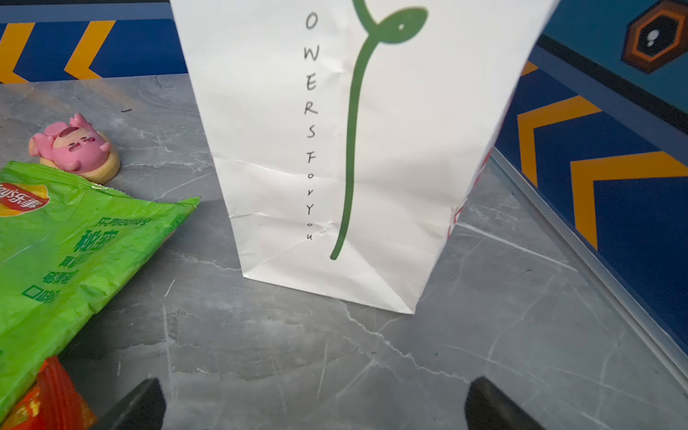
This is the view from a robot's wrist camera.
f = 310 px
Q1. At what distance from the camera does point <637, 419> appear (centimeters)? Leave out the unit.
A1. 17.5

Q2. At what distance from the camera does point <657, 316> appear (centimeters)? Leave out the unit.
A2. 27.5

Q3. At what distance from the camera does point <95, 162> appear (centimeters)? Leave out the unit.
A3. 22.4

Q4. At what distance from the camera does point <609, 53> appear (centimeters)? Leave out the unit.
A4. 28.7

